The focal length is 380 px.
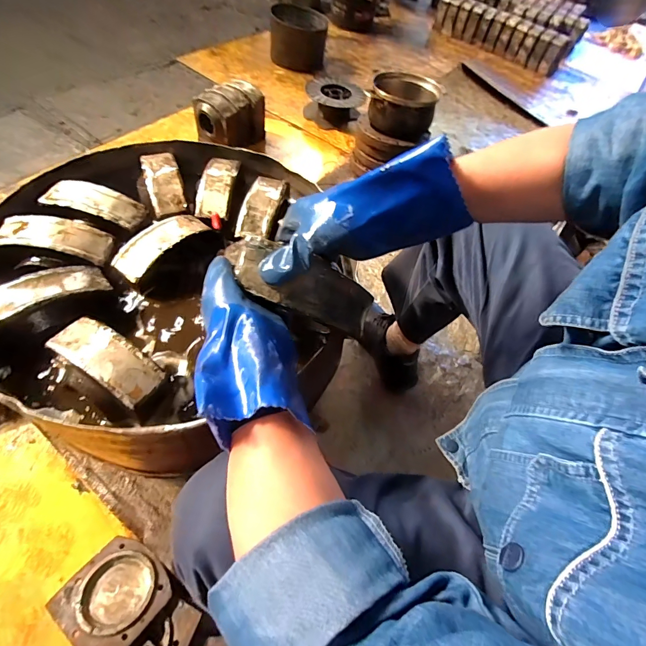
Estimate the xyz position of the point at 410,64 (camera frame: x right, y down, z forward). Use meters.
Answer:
(0.414, -1.223, 1.774)

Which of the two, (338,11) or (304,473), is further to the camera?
(338,11)

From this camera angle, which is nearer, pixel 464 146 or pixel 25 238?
pixel 25 238

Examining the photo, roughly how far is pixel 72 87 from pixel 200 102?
71.1 cm

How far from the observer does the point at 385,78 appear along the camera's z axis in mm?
1162

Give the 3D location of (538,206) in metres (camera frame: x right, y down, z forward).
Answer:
(0.205, -0.110, 0.354)

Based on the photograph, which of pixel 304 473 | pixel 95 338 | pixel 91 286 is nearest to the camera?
pixel 304 473

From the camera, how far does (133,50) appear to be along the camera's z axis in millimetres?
1698

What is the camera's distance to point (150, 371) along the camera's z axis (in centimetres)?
48.0

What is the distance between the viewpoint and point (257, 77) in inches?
62.65

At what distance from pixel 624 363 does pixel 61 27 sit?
2441 mm

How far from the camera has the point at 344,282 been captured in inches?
16.60

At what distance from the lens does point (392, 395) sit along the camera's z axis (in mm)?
890

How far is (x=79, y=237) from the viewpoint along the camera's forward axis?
1.902 feet

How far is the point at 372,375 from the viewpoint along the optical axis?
2.966 ft

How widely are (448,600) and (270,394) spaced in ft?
0.584

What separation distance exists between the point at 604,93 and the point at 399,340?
7.078 feet

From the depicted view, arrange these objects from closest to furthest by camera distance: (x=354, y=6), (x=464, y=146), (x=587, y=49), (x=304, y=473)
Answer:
(x=304, y=473), (x=464, y=146), (x=354, y=6), (x=587, y=49)

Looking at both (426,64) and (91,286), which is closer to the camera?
(91,286)

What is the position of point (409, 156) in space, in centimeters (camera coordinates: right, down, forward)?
(7.3, -14.0, 31.5)

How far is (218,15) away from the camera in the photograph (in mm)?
1886

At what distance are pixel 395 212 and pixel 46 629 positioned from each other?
0.878 m

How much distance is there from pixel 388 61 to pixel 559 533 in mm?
2048
